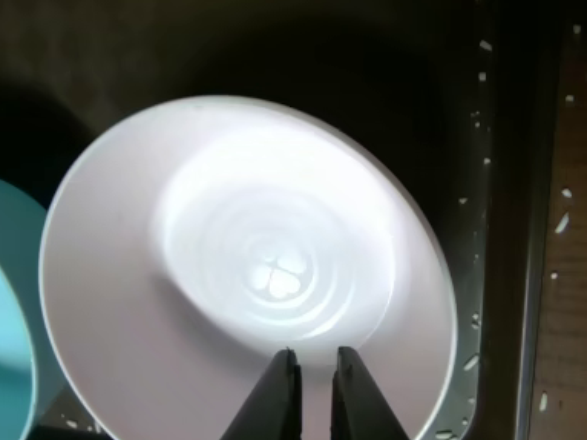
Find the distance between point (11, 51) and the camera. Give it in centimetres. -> 18.6 cm
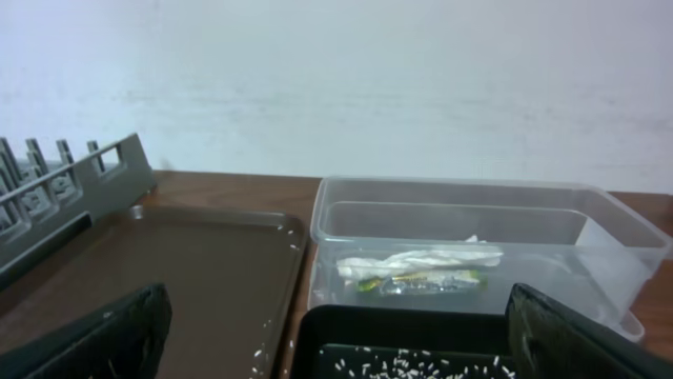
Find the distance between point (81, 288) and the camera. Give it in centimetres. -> 37.1 cm
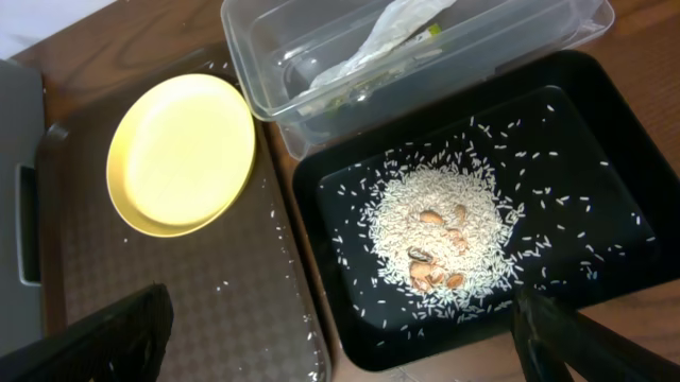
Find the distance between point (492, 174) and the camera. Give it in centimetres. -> 30.5 cm
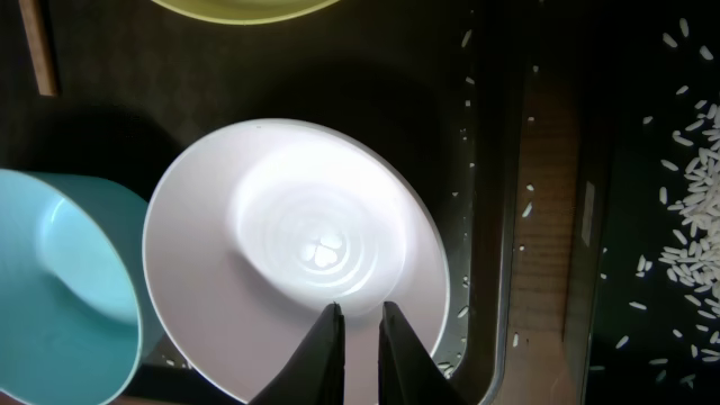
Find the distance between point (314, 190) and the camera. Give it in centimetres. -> 17.1 cm
